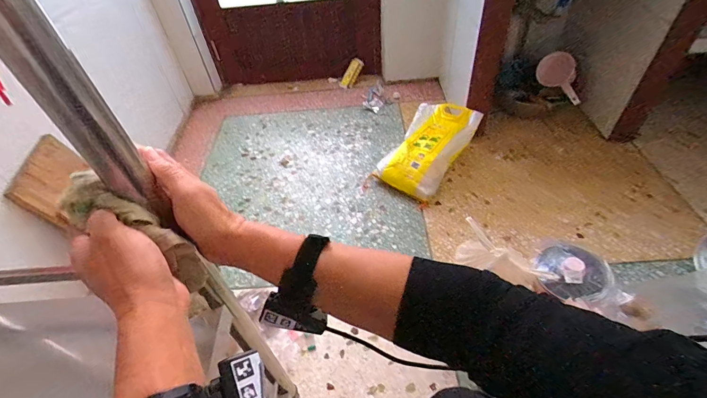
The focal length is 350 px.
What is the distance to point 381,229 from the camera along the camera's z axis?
1.19 metres

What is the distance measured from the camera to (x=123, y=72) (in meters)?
1.50

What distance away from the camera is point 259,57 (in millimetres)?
1819

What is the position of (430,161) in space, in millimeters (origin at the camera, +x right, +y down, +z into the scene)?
(276, -134, 1261)

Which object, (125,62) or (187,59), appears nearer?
(125,62)

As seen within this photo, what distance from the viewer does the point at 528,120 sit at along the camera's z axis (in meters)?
1.45

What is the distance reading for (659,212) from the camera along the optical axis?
115.0 cm

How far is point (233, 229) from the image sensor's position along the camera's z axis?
13.51 inches

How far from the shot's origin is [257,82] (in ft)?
6.17

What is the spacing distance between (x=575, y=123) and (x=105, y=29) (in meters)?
1.85

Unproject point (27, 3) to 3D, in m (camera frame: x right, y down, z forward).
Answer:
(-0.205, -0.123, 0.222)

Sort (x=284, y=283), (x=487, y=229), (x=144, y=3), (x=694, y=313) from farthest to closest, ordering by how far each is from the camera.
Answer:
(x=144, y=3) > (x=487, y=229) > (x=694, y=313) > (x=284, y=283)

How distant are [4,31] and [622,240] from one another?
138.8 centimetres

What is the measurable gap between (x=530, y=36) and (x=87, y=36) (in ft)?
5.48

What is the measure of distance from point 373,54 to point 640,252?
140.8 centimetres

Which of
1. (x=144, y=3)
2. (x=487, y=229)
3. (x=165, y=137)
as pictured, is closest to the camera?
(x=487, y=229)

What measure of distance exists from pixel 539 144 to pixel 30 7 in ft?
4.84

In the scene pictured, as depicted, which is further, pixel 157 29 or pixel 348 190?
pixel 157 29

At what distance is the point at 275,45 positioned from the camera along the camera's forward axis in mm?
1794

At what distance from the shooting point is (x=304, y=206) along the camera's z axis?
128.8 cm

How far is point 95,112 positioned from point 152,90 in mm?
1539

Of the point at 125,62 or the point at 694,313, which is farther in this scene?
the point at 125,62

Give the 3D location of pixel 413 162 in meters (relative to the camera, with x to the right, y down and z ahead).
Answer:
(0.213, -0.129, 1.253)
